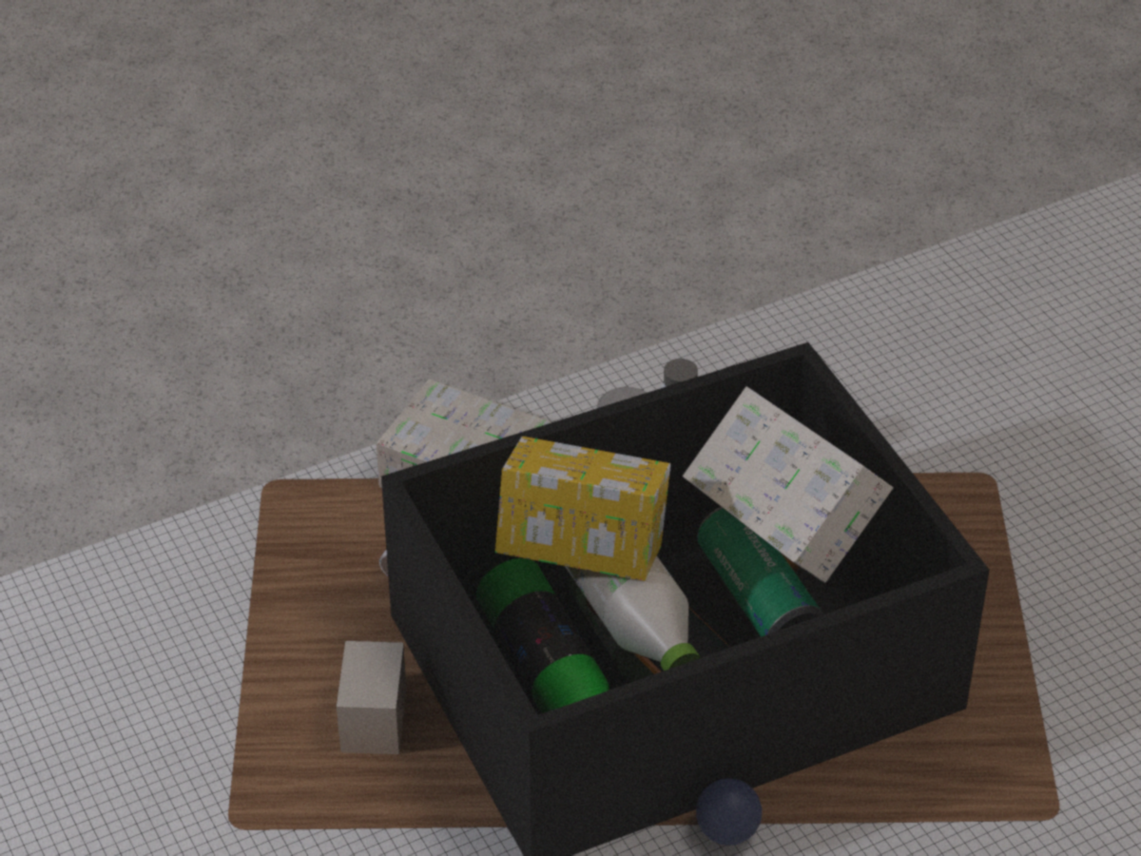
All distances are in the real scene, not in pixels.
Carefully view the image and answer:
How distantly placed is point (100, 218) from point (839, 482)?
6.329 ft

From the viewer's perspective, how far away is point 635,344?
3472 millimetres

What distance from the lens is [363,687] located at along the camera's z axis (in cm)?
207.1

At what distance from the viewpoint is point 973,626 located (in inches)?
80.90

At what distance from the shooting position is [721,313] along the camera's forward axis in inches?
138.59

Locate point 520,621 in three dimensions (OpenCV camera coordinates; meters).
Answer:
(-0.042, 0.162, 2.119)

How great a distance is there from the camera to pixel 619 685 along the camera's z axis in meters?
2.145

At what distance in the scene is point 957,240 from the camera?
2.581 meters

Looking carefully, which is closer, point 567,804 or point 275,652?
point 567,804

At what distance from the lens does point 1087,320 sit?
8.174ft

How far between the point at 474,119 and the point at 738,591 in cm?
186.3

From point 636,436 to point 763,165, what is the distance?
165.4 centimetres

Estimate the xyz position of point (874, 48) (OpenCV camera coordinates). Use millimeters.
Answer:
(477, -596, 3982)

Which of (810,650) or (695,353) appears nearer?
(810,650)

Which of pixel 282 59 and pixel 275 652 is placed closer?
pixel 275 652

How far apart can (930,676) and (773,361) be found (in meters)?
0.309

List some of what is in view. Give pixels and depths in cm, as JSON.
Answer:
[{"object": "ball", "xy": [728, 811], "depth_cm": 199.2}, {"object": "block", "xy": [372, 697], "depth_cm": 206.3}]

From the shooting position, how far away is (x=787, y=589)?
2.081 meters
